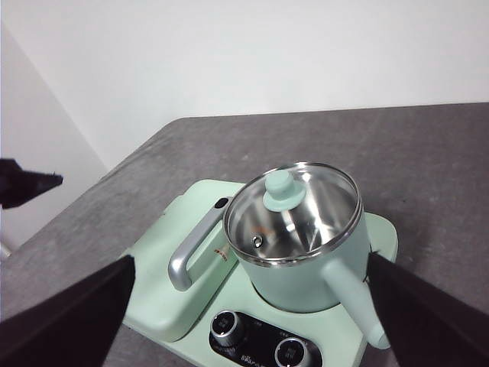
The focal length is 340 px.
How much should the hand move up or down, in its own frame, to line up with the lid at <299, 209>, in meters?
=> It's 0.086 meters down.
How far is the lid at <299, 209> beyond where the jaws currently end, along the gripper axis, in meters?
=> The lid at <299, 209>: 0.224 meters.
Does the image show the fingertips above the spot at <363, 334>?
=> Yes.
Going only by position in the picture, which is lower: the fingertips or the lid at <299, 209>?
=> In the picture, the fingertips appear lower than the lid at <299, 209>.
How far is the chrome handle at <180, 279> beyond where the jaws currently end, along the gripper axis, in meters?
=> The chrome handle at <180, 279>: 0.238 meters.
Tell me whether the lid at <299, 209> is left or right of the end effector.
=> right
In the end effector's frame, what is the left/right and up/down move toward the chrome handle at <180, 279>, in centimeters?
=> It's 8.4 centimeters left and 18.5 centimeters down.
